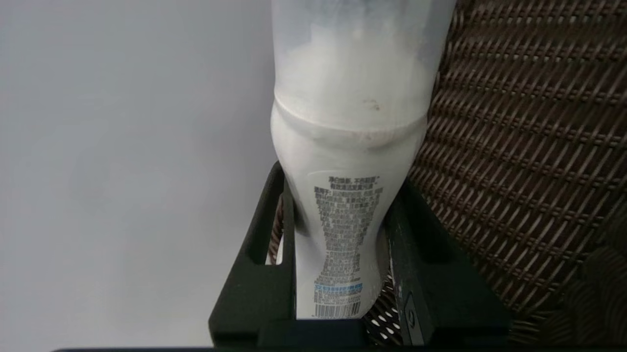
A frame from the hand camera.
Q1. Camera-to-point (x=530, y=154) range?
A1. Approx. 18.7 centimetres.

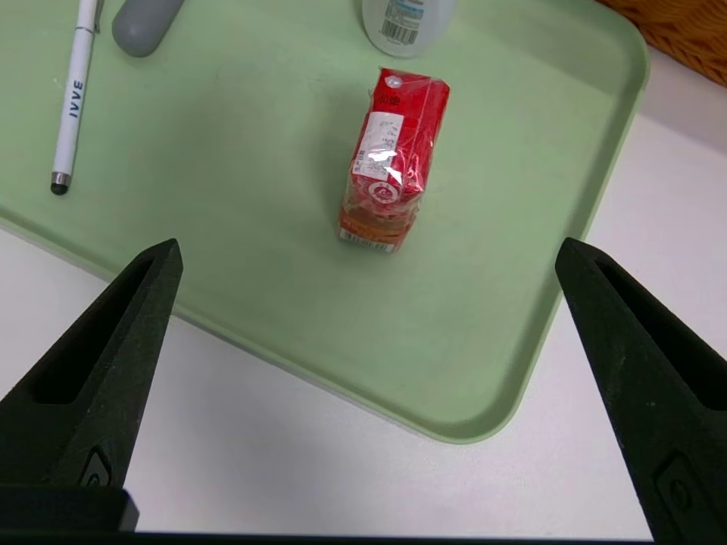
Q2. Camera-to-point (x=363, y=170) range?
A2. Approx. 18.0 centimetres.

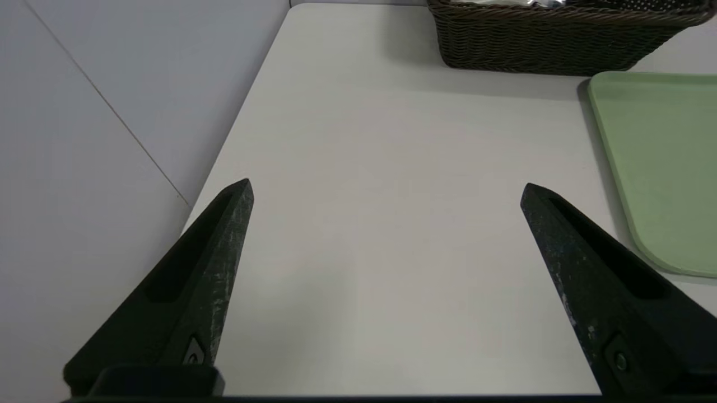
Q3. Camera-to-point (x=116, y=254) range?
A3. Approx. 30.2 centimetres.

